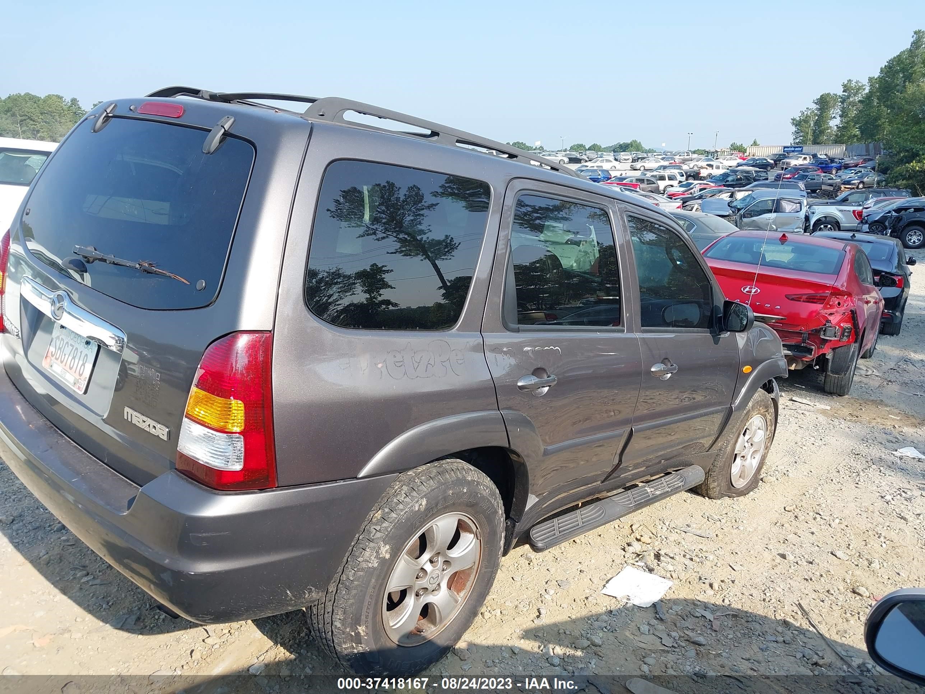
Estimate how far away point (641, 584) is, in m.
3.50
